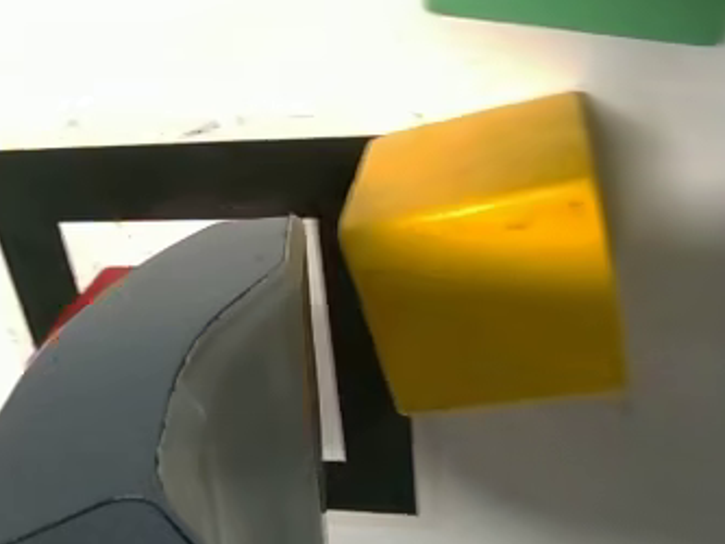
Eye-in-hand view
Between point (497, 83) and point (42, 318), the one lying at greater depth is point (42, 318).
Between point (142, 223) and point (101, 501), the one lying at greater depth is point (142, 223).
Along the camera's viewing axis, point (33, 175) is 0.190 m out.
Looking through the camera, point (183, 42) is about 0.169 m away.
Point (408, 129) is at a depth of 0.170 m.
